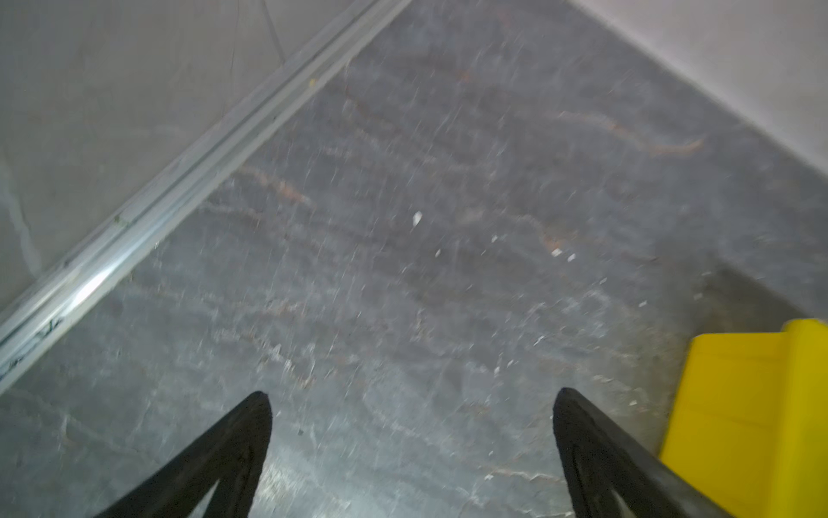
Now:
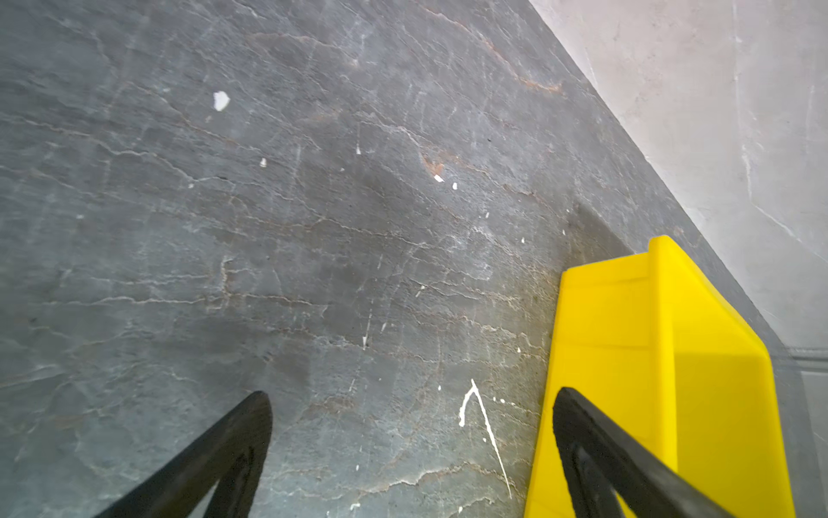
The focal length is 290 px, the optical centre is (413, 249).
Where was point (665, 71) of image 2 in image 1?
out of view
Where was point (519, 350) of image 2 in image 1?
[634, 402]
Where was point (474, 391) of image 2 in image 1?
hidden
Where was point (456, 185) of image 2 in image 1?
[573, 256]
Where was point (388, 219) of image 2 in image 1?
[515, 286]
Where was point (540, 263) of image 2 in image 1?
[663, 325]
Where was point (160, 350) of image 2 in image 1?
[392, 357]
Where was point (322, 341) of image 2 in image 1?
[470, 366]
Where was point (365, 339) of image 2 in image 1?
[497, 369]
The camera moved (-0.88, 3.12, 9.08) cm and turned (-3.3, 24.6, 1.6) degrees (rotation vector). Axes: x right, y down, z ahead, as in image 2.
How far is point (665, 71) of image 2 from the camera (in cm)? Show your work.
Same point in image 1: out of view, so can't triangulate
Estimated depth ≈ 33.7 cm
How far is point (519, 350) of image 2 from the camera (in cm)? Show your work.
Same point in image 1: (634, 402)
Lens distortion: small, but non-square pixels can throw off triangulation
Estimated depth ≈ 20.8 cm
